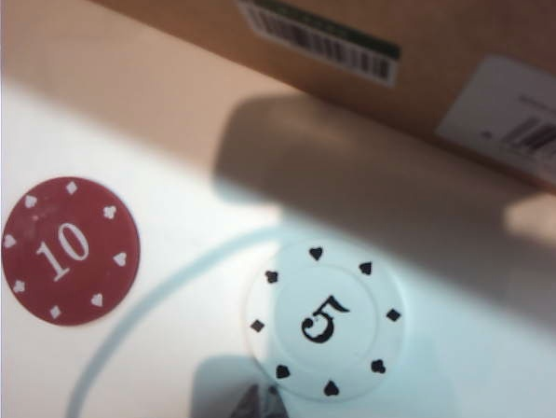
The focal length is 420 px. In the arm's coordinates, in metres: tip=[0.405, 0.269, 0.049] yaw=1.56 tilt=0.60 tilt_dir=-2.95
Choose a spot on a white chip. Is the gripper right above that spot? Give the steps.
White chip: pixel (326, 320)
Going straight down, the gripper lands at: (273, 372)
Gap right in the picture: about 0.013 m
Gap up in the picture: about 0.014 m
Picture right, in the arm's axes = (cos(yaw), sin(yaw)) = (cos(1.56), sin(1.56)) = (0.011, 1.000)
Picture up, in the arm's axes = (-sin(yaw), cos(yaw)) = (-1.000, 0.011)
Move = gap right * picture right + gap up * picture up = 0.013 * (0.011, 1.000) + 0.014 * (-1.000, 0.011) = (-0.014, 0.013) m
Goal = tip + move = (0.405, 0.269) + (-0.014, 0.013) = (0.391, 0.282) m
Distance to move = sqrt((-0.014)^2 + 0.013^2) = 0.019 m
Lined up (within 0.02 m)? 0.019 < 0.02, so yes
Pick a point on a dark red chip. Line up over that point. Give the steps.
Dark red chip: pixel (70, 249)
Going straight down, the gripper lands at: (273, 372)
Gap right in the picture: about -0.054 m
Gap up in the picture: about 0.030 m
Picture right, in the arm's axes = (cos(yaw), sin(yaw)) = (cos(1.56), sin(1.56)) = (0.011, 1.000)
Picture up, in the arm's axes = (-sin(yaw), cos(yaw)) = (-1.000, 0.011)
Move = gap right * picture right + gap up * picture up = -0.054 * (0.011, 1.000) + 0.030 * (-1.000, 0.011) = (-0.031, -0.054) m
Goal = tip + move = (0.405, 0.269) + (-0.031, -0.054) = (0.374, 0.215) m
Distance to move = sqrt((-0.031)^2 + (-0.054)^2) = 0.062 m
Lined up before the move (within 0.02 m)? 0.062 >= 0.02, so no
